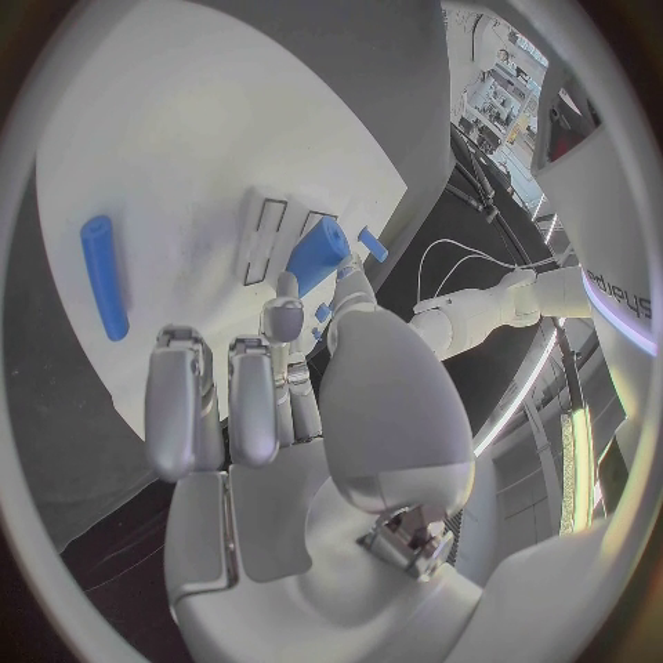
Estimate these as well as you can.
| point (247,281) camera depth | 12.5 centimeters |
| point (228,167)/point (322,192) closer to camera | point (228,167) |
| depth to point (464,359) | 87.2 centimeters |
